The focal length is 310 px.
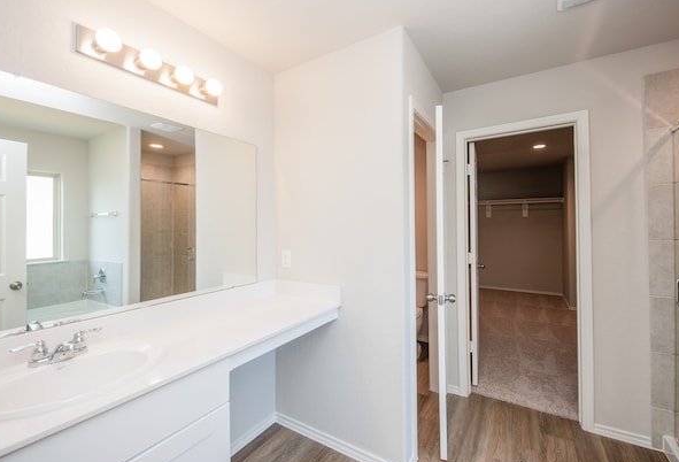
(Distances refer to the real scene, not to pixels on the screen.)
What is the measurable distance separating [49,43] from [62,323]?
1.07 m

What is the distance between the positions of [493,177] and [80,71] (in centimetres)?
651

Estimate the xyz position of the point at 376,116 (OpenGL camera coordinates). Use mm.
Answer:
(204, 638, -1730)

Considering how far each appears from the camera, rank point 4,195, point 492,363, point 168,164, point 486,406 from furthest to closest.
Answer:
point 492,363
point 486,406
point 168,164
point 4,195

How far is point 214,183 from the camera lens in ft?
5.99

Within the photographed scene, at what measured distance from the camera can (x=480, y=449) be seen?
73.1 inches

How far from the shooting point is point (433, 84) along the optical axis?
2257 millimetres

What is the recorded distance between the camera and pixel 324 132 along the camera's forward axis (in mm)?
1923

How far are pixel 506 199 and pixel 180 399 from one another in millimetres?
6384

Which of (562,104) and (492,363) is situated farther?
(492,363)

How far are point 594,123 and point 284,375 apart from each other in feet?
8.62

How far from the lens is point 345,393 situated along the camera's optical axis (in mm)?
1847

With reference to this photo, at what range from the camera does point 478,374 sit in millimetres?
2751

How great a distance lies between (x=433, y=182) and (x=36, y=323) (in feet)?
7.49

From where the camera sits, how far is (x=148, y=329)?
145 centimetres

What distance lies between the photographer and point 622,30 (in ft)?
5.62

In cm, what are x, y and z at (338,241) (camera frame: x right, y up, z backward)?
(-1, -7, -188)

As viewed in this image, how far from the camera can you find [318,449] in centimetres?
186

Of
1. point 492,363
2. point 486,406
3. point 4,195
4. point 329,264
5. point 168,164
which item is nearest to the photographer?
point 4,195

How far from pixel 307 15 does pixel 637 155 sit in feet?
6.87

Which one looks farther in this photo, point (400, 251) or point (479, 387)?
point (479, 387)

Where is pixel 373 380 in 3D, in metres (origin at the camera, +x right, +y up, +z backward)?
(0.19, -0.84, -1.75)

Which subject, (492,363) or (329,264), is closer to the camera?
(329,264)
